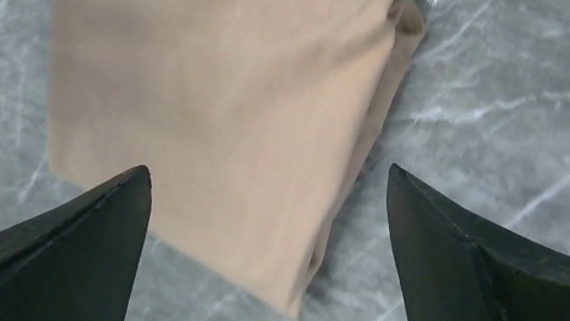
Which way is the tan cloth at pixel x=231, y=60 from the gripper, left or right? Left for the tan cloth at pixel x=231, y=60.
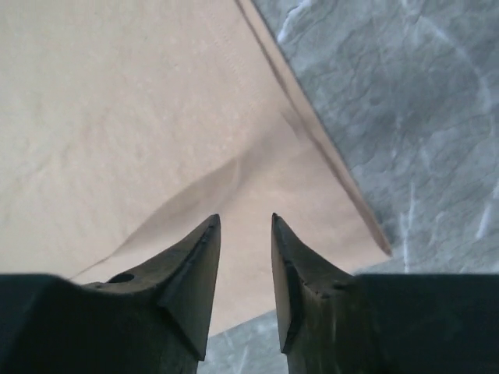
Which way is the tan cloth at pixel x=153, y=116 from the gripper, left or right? Left for the tan cloth at pixel x=153, y=116.
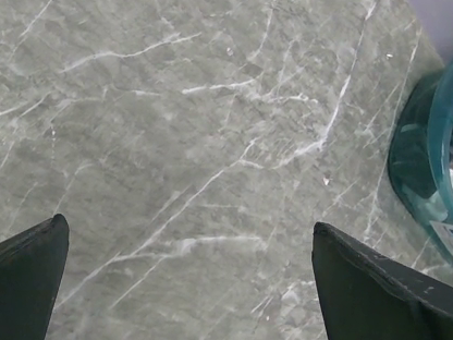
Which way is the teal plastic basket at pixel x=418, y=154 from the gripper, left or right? Right for the teal plastic basket at pixel x=418, y=154.
